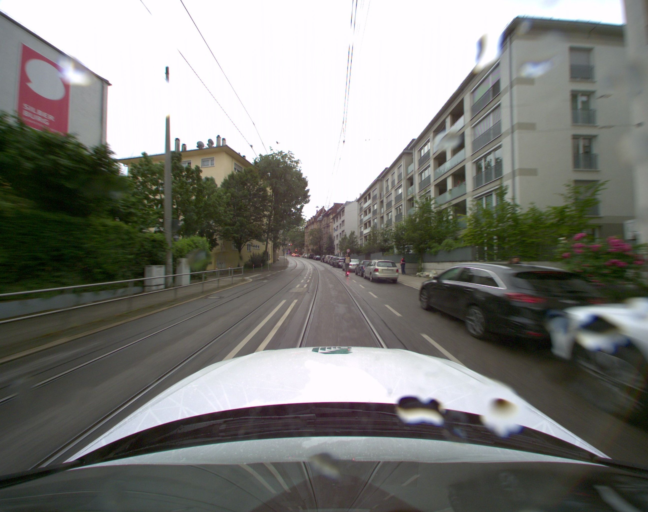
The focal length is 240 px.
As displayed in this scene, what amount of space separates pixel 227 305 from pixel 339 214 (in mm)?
68446

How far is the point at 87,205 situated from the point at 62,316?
378 centimetres

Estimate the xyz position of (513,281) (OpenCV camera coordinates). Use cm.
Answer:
(315, 45, 413)

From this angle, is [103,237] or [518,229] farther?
[518,229]

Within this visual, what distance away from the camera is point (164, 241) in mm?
11552

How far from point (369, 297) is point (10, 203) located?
400 inches

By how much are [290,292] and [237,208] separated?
23.2 meters

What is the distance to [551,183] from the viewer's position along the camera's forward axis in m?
14.7

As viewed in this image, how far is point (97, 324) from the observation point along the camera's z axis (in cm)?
555

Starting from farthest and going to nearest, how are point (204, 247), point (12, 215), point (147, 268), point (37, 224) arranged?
point (204, 247) > point (147, 268) > point (37, 224) > point (12, 215)

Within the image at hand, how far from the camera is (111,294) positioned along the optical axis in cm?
882

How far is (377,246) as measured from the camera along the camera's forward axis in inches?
1347

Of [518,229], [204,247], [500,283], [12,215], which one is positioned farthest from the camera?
[204,247]

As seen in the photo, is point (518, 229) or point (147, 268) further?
point (518, 229)

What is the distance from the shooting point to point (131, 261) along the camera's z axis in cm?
983

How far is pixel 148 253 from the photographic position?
10678mm

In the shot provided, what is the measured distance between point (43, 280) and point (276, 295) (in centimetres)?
668

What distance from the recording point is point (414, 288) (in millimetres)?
12874

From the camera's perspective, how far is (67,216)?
7.26 metres

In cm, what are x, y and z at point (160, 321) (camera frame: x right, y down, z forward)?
(-409, 162, 591)

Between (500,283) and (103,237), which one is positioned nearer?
(500,283)

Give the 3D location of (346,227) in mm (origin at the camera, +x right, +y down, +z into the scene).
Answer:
(4876, -7299, 66183)

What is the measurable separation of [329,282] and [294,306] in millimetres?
7830
